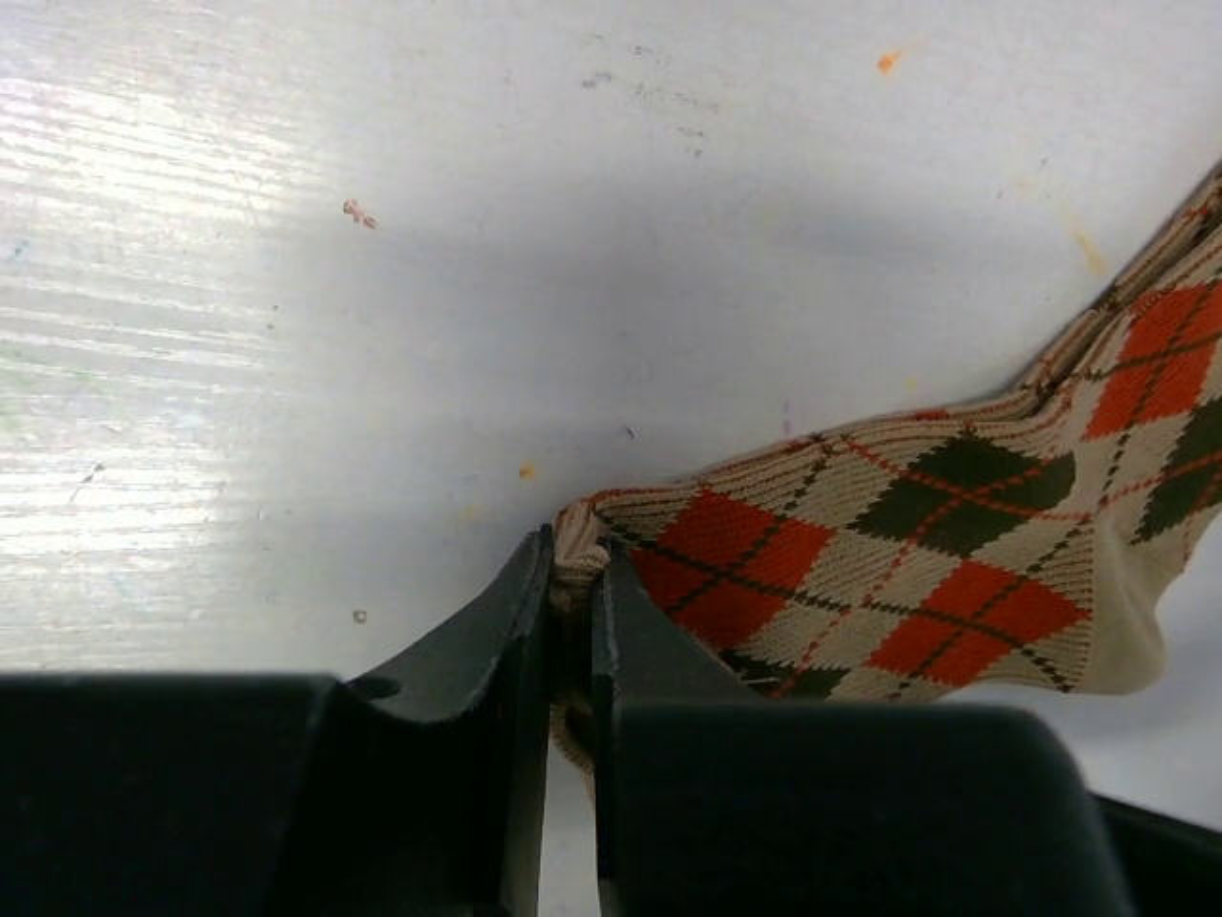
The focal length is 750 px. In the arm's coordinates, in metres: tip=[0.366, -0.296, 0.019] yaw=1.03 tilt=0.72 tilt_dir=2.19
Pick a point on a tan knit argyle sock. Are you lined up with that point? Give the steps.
Tan knit argyle sock: at (919, 554)
Spot straight below the gripper: (568, 540)
Error right in the image ≈ 0.082 m
Error up in the image ≈ -0.008 m
Image right, in the arm's axes = (cos(yaw), sin(yaw)) = (cos(1.03), sin(1.03)) = (0.515, 0.857)
Image up, in the arm's axes = (-sin(yaw), cos(yaw)) = (-0.857, 0.515)
Move = error right × image right + error up × image up = 0.082 × (0.515, 0.857) + (-0.008) × (-0.857, 0.515) = (0.049, 0.066) m
Goal = tip + move = (0.366, -0.296) + (0.049, 0.066) = (0.415, -0.230) m
Distance to move = √(0.049² + 0.066²) = 0.082 m
Lined up (within 0.02 m)? 0.082 ≥ 0.02, so no
